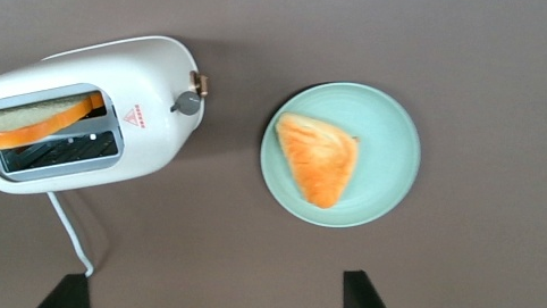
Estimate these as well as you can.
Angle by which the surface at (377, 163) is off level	5°
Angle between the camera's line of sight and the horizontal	69°
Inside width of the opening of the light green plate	18.9 centimeters
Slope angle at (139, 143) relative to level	3°
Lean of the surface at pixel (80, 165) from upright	57°
